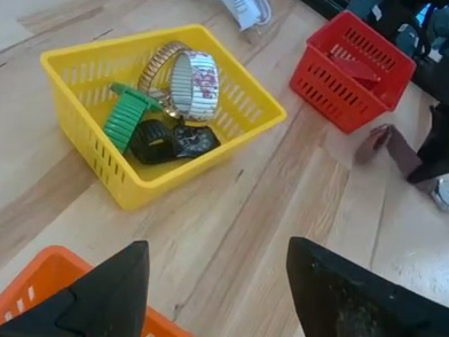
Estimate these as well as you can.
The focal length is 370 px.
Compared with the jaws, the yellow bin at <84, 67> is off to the left.
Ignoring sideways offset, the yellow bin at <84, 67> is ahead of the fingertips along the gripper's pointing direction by 6.8 inches.
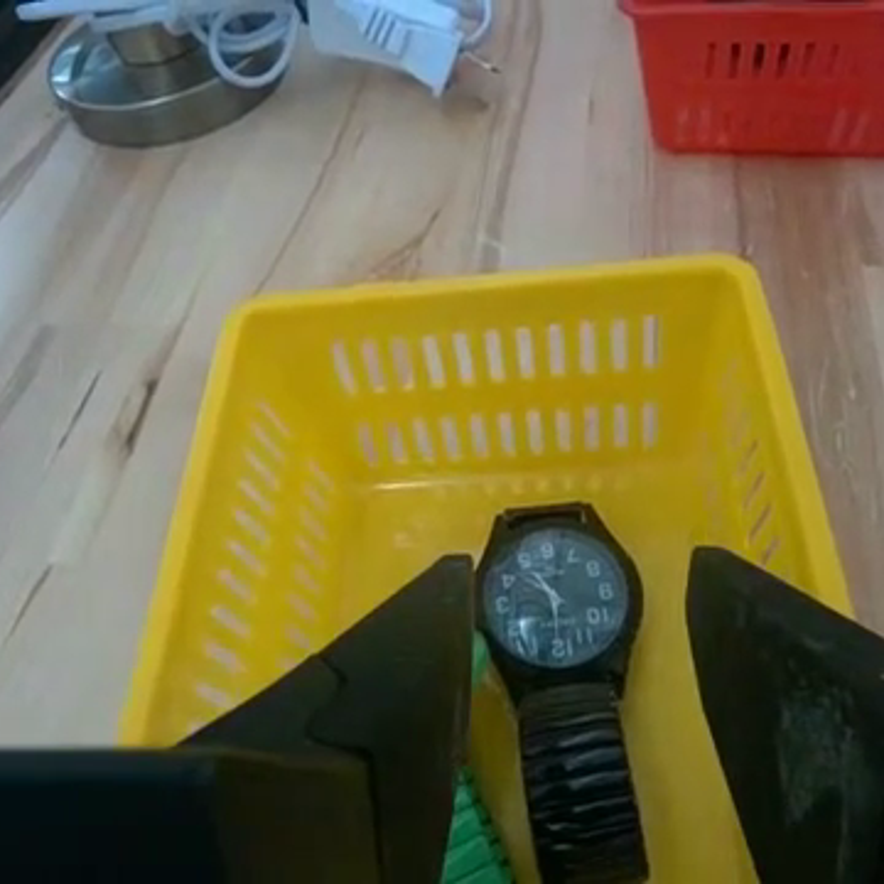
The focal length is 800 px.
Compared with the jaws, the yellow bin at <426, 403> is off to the left.
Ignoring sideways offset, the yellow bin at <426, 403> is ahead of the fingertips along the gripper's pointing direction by 3.4 inches.
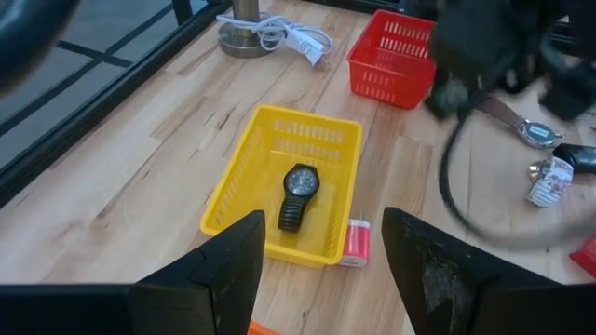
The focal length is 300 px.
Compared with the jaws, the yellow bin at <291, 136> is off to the left.
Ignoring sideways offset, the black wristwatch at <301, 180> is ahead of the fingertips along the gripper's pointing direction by 7.5 inches.
